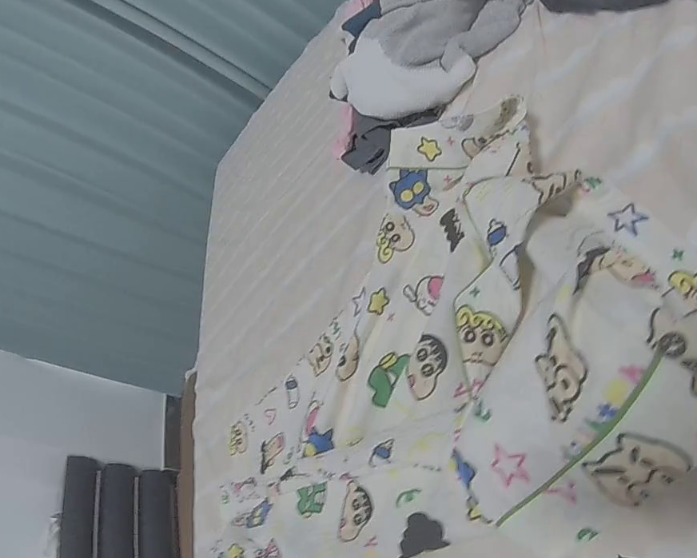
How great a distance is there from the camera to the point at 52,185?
4.757 feet

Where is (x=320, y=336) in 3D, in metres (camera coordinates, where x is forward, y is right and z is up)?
(0.478, -0.033, -0.065)

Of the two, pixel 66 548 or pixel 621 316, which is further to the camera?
pixel 66 548

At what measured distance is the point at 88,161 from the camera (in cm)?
144.8

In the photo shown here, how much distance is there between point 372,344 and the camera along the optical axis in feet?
1.21

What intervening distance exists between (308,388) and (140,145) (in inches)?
54.83

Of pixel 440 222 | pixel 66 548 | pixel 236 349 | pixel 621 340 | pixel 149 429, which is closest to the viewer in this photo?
pixel 621 340

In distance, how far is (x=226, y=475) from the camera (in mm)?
542

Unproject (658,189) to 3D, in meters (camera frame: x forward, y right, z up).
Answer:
(0.232, 0.201, 0.069)

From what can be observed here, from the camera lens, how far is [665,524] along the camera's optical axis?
14.7cm

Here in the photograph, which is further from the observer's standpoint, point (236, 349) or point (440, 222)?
point (236, 349)

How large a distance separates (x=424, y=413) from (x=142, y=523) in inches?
75.81

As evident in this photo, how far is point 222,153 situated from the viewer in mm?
1568

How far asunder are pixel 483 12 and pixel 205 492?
770 mm

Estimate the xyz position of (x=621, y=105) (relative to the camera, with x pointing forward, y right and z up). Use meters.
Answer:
(0.282, 0.209, 0.148)

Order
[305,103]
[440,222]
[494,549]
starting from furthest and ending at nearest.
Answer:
[305,103]
[440,222]
[494,549]

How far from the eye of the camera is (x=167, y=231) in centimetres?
172.4

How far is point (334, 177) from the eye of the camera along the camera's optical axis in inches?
24.70

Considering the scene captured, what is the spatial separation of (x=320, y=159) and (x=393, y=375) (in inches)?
18.45

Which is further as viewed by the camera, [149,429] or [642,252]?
[149,429]

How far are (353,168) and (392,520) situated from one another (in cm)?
43.2

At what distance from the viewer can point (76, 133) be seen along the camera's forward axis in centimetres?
137.0

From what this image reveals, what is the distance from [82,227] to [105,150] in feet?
1.15
